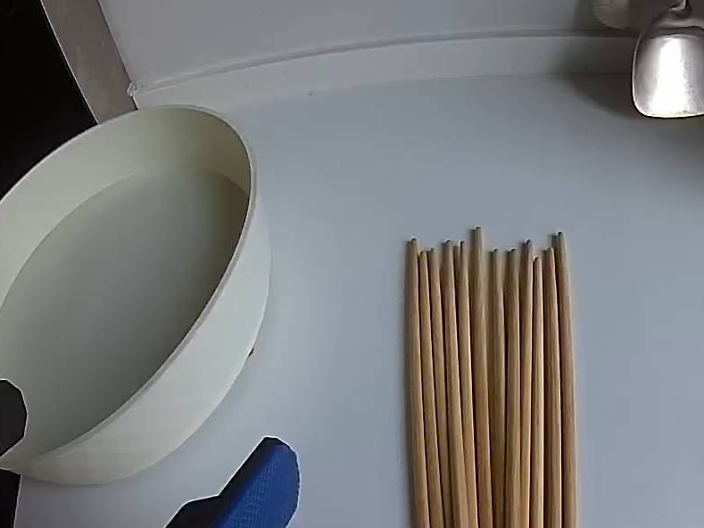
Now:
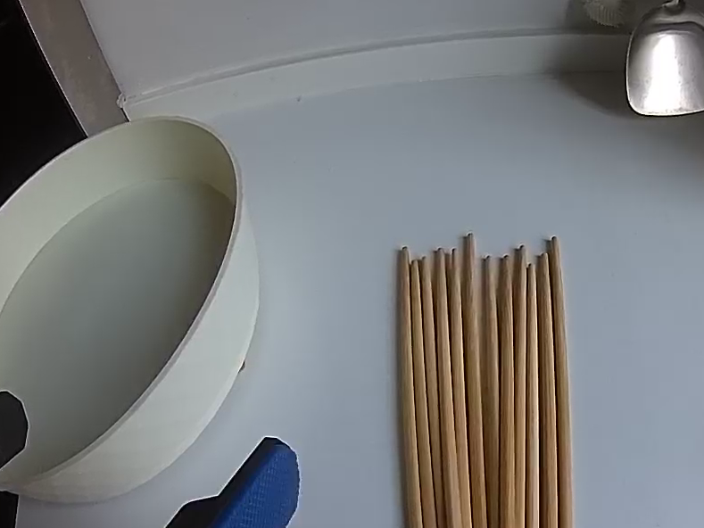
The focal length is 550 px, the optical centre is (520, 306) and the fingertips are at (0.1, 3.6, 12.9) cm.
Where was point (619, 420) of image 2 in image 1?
[622, 412]
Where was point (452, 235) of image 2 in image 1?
[461, 230]
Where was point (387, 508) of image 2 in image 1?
[394, 496]
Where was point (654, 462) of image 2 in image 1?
[656, 453]
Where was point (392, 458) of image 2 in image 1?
[399, 447]
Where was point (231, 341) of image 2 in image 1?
[240, 328]
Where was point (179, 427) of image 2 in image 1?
[187, 411]
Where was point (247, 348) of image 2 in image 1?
[256, 335]
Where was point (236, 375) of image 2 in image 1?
[244, 361]
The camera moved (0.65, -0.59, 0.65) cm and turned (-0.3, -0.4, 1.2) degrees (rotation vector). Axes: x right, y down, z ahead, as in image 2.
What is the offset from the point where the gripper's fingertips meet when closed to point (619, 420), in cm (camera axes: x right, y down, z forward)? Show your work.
Same point in image 1: (622, 412)
Lens distortion: small
With the camera's turn undone = (622, 412) rotated by (0.3, 0.4, -1.2) degrees = (628, 407)
Parallax in y = 407 - 420 = -13 px
Pixels from centre = 407 - 306 = 101 px
Depth = (focal length · move down - pixels from centre · move ahead) / parallax = (550 · (-0.59) - 101 · 0.65) / (-13) = (-324.5 - 65.65) / (-13) = -390.15 / (-13) = 30.0 cm
Right of the camera ≈ 5.5 cm
Down from the camera ≈ 6.4 cm
From the fingertips = (right, down, depth) - fingertips = (5.5, 6.4, 30.0) - (0.1, 3.6, 12.9) = (5.4, 2.8, 17.1) cm
Would closing now pinch that exact spot? no
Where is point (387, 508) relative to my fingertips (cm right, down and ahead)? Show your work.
Same point in image 1: (394, 496)
Lens distortion: too large to triangulate
Depth ≈ 26.7 cm
Right of the camera ≈ -6.9 cm
Down from the camera ≈ 10.5 cm
From the fingertips = (right, down, depth) - fingertips = (-6.9, 10.5, 26.7) - (0.1, 3.6, 12.9) = (-7.0, 6.9, 13.8) cm
Would closing now pinch that exact spot? no
